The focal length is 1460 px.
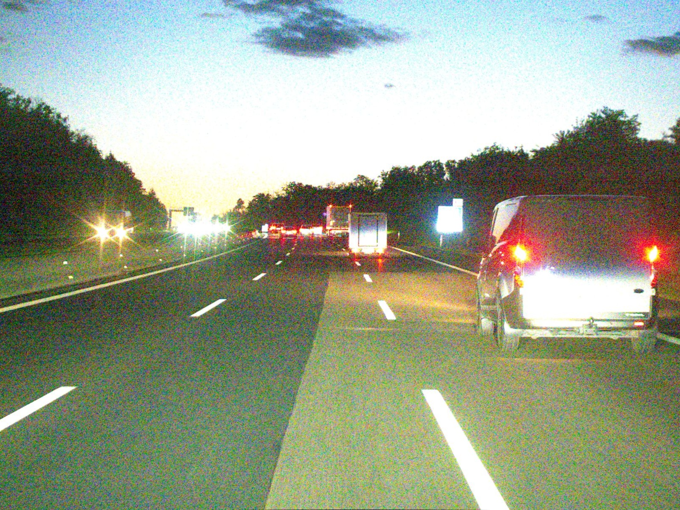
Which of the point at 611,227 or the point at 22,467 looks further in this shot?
the point at 611,227

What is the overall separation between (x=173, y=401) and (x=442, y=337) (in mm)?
8567

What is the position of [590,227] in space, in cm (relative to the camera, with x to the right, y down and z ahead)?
(278, -31, 1614)

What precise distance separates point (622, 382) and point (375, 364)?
3086 millimetres

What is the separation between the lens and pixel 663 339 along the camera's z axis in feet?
52.4

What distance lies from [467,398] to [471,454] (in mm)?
3349

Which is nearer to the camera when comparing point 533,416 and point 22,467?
point 22,467

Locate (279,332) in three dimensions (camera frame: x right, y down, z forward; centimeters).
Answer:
(-90, 116, 2176)

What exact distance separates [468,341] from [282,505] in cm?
1230

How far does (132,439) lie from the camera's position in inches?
420

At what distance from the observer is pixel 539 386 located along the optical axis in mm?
14570

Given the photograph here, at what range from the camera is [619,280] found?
52.7 ft

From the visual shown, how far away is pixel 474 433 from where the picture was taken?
11.2 metres

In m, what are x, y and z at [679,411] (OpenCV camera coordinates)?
(2.95, 1.35, 12.61)

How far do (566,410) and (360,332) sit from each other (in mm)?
9356

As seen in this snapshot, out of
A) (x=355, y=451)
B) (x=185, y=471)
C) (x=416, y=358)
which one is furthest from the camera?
(x=416, y=358)

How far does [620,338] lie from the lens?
15975 millimetres

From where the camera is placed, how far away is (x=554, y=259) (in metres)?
16.2

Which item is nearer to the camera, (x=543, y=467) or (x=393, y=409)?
(x=543, y=467)

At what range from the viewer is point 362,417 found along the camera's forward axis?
1207cm

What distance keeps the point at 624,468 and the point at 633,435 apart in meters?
1.57

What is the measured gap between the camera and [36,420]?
1166 centimetres

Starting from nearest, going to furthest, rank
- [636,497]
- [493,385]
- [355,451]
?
1. [636,497]
2. [355,451]
3. [493,385]
